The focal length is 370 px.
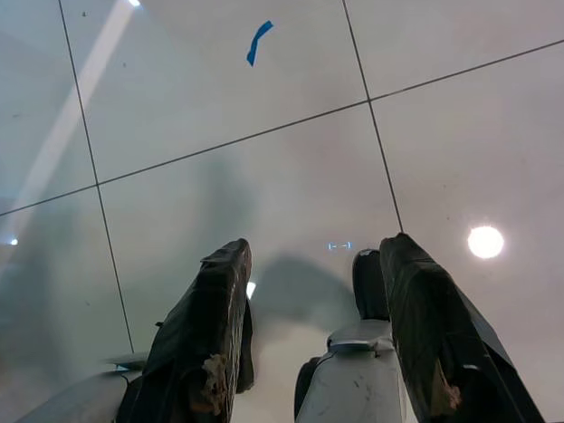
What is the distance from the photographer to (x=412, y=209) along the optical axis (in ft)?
2.058

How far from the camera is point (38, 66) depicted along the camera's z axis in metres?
0.837

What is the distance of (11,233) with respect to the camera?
0.864 meters

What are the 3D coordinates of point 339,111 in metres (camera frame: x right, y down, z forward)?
(0.104, -0.181, 0.655)

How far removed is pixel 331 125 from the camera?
2.159ft

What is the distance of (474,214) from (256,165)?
0.394m

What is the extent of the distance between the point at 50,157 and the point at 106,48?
28.1 centimetres

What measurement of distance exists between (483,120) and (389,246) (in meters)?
0.605

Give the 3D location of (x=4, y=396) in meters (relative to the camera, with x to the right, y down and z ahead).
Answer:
(-0.683, 0.455, 0.886)

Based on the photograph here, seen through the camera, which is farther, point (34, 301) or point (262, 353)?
point (34, 301)

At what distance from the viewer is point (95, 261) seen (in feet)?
2.655

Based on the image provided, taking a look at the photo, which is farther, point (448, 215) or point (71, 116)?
point (71, 116)

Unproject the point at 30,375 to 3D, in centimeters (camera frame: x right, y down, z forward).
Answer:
(-61.1, 39.8, 87.2)

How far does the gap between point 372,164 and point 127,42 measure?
596 mm

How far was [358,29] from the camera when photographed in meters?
0.646

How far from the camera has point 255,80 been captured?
0.695 meters

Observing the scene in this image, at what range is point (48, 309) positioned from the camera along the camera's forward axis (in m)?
0.853

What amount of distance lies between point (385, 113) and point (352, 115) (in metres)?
0.057

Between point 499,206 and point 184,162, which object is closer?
point 499,206

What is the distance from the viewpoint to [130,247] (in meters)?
0.781

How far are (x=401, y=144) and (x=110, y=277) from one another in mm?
668
